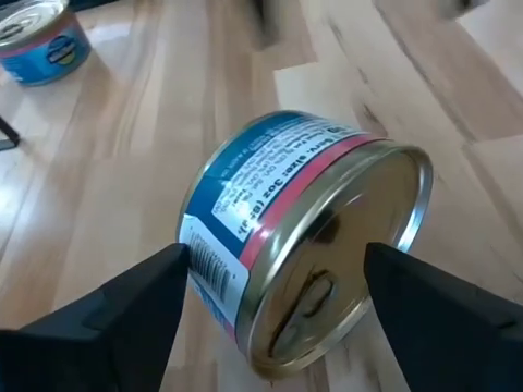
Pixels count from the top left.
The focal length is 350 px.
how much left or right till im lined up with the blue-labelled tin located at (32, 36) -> 19.2 cm left.
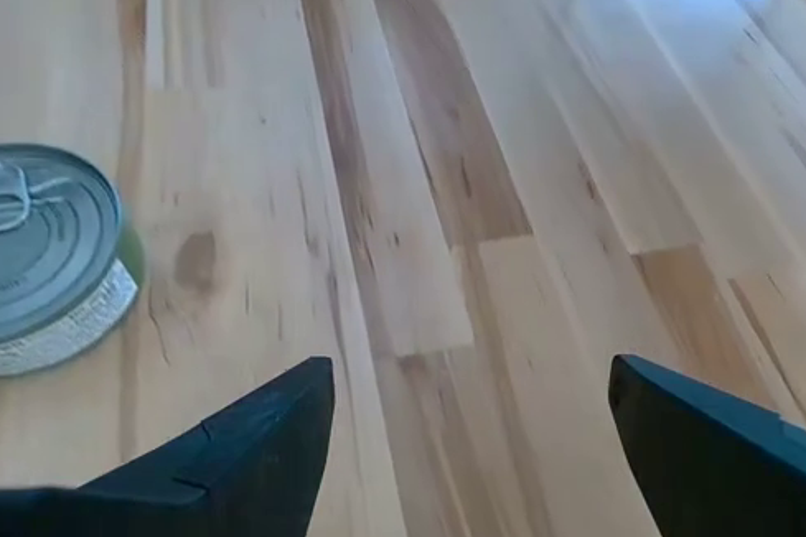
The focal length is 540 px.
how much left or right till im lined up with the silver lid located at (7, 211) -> 16.7 cm left.
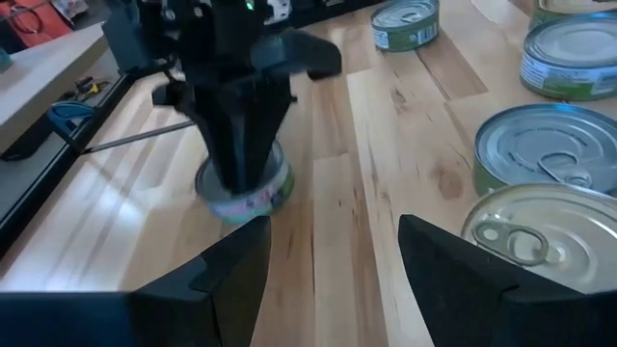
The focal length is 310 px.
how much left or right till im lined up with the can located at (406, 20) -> 10.6 cm right.
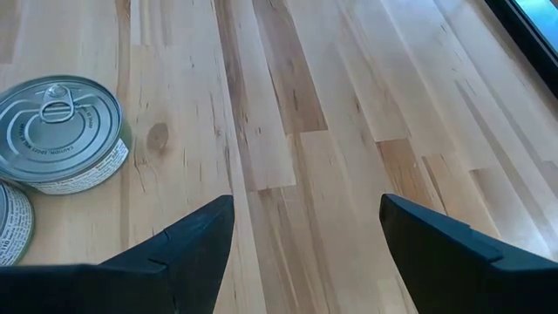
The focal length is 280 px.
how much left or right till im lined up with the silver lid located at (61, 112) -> 17.2 cm left.
